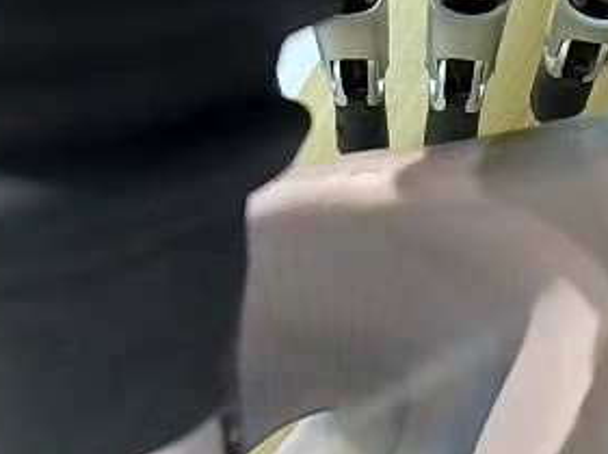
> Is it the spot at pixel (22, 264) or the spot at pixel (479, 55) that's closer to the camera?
spot at pixel (22, 264)
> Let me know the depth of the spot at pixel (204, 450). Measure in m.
0.073
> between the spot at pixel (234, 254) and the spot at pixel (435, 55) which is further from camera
spot at pixel (435, 55)
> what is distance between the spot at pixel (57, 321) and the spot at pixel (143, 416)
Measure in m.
0.014
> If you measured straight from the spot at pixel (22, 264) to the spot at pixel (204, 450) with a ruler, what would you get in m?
0.031
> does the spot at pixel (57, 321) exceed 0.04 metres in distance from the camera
yes
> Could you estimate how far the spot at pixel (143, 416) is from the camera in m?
0.066
